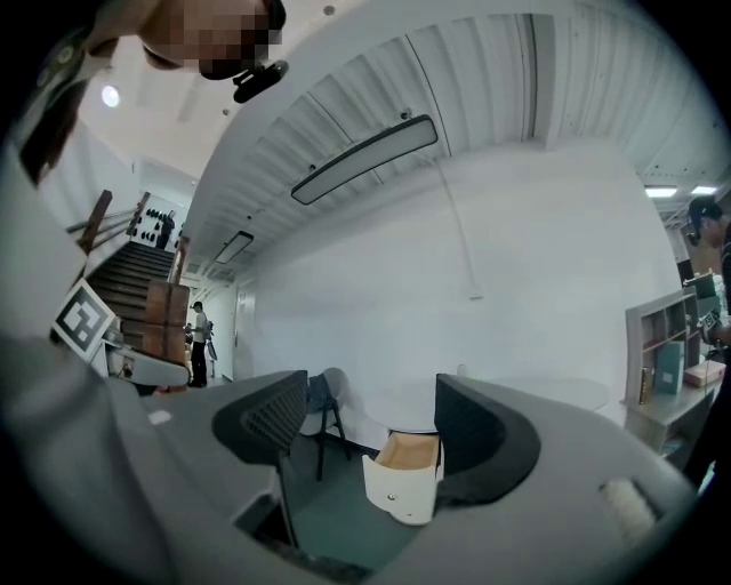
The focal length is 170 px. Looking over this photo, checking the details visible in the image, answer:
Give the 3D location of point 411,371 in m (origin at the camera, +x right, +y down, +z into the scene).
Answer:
(0.312, 0.599, 1.137)

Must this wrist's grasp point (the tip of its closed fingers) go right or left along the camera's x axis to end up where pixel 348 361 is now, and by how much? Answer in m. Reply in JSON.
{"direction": "left", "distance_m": 0.161}

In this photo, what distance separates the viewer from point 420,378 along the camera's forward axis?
109.4 centimetres

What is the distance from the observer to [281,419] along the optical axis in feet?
0.206

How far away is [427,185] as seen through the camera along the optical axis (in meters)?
1.343

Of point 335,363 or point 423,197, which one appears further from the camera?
point 335,363

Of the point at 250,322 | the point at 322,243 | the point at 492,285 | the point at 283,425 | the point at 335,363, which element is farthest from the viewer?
the point at 250,322

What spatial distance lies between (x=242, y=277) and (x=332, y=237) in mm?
2548

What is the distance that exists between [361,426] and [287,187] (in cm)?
239.2

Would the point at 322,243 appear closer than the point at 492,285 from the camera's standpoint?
No

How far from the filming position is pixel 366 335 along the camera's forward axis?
4.546 feet

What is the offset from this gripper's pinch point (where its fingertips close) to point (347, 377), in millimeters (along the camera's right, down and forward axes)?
(-172, 729, 1289)

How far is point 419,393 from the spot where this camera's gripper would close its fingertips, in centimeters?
97.8

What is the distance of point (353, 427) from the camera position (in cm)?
126.6

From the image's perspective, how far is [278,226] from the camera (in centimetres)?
218.0

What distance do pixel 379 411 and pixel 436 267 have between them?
0.985 m

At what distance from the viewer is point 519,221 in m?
0.928

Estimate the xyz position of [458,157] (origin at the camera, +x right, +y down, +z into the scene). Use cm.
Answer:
(82.3, -119.9, 122.7)

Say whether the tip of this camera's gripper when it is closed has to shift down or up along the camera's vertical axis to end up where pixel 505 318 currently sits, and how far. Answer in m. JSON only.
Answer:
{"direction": "down", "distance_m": 0.134}

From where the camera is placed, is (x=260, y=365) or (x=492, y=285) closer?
(x=492, y=285)

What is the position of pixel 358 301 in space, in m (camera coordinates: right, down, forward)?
(-0.089, 0.110, 1.489)

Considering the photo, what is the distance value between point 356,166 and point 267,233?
191.7 centimetres

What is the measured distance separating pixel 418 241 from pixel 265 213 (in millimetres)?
1871

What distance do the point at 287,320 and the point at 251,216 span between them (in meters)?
1.421

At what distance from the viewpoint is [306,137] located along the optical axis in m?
1.054

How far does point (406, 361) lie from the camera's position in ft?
3.849

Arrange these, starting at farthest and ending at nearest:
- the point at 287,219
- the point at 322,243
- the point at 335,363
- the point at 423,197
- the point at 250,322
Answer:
the point at 250,322 → the point at 287,219 → the point at 322,243 → the point at 335,363 → the point at 423,197
